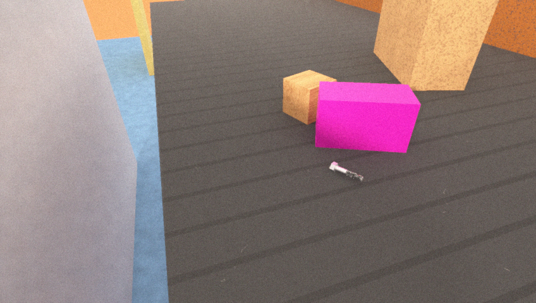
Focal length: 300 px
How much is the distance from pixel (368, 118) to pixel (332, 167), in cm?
7.2
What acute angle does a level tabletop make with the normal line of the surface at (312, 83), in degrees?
90
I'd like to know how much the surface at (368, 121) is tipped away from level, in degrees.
90
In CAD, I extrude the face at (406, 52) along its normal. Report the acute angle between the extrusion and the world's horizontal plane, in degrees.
0
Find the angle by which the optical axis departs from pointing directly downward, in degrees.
55
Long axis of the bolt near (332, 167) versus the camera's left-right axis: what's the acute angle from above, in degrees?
40
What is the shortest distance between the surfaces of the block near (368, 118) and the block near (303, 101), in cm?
0.7
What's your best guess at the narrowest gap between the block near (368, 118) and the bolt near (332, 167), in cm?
3.8
